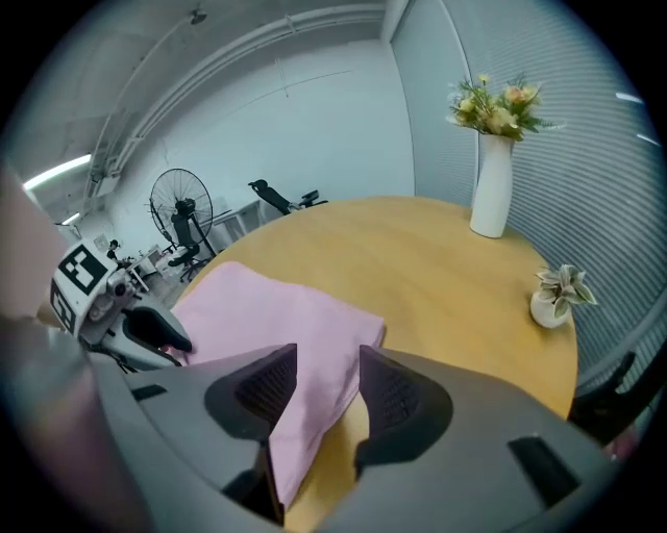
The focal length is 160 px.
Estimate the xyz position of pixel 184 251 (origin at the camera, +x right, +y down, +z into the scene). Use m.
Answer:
(-2.488, -0.303, 2.135)

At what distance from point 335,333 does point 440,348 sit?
0.126 m

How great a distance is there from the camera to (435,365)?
0.060 m

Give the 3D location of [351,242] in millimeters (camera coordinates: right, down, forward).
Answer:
(56, -67, 386)

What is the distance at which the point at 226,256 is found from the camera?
1.657 feet

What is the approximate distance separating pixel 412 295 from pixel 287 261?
28.0cm

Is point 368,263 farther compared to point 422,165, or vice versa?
point 422,165

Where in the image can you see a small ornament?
[558,295]

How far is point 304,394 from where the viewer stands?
13.5 centimetres

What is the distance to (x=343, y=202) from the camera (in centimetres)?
74.1

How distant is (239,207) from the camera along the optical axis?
2.005m

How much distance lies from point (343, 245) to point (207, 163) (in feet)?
9.594

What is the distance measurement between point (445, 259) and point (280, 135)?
2.399 metres

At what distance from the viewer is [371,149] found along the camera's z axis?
1625 millimetres

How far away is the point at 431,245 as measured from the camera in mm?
306

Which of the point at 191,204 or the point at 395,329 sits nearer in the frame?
the point at 395,329

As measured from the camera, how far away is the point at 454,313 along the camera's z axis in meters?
0.174

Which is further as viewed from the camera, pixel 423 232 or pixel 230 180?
pixel 230 180
